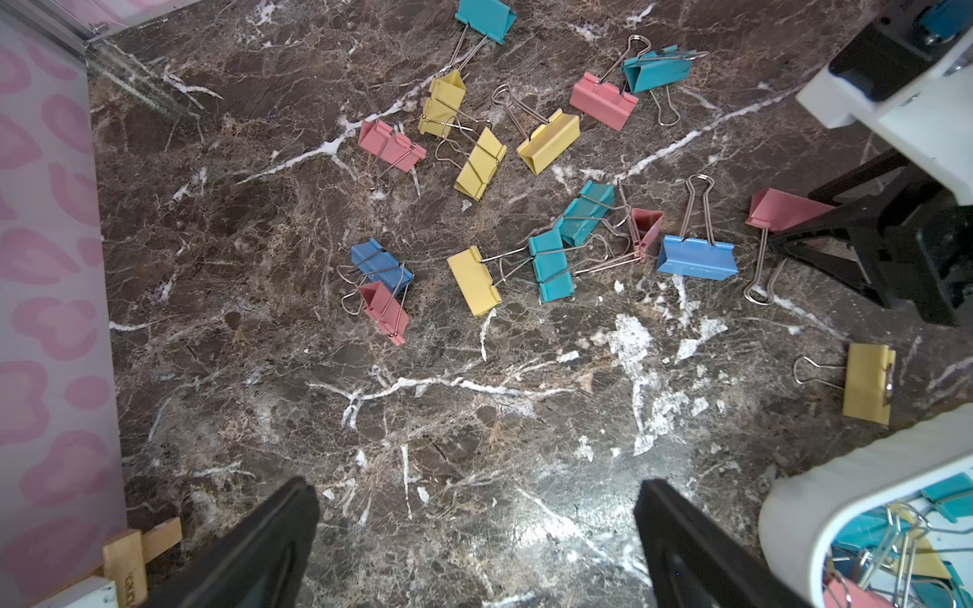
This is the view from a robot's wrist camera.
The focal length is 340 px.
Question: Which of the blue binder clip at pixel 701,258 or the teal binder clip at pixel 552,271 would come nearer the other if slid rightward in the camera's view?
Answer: the teal binder clip

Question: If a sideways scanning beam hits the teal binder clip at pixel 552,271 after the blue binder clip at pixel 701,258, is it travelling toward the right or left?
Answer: left

